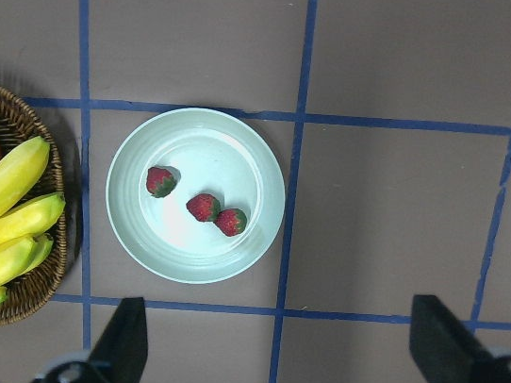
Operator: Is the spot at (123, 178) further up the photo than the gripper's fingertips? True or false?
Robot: true
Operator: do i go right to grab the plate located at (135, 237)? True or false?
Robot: false
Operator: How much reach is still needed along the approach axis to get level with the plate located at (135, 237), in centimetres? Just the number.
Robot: 33.2
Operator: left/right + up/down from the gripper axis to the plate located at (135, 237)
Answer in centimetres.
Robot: left by 14.5 / down by 7.6
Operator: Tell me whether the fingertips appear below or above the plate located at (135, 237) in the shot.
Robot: below
